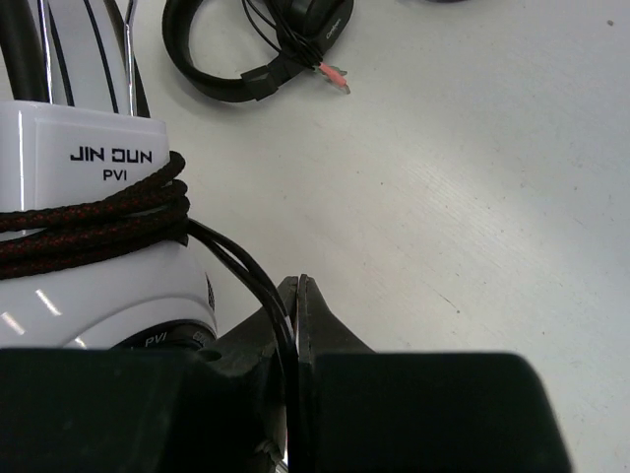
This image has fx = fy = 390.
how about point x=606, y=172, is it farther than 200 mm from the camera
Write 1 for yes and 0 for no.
1
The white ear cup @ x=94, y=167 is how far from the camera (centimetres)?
Roughly 10.0 cm.
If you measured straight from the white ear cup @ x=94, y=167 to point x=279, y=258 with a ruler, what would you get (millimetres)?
I'd say 254 mm.
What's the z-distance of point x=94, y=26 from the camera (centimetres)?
Roughly 10.6 cm from the viewpoint.
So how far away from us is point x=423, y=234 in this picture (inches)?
Somewhere near 13.7 in.
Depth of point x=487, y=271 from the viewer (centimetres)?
Roughly 33.9 cm from the viewpoint.
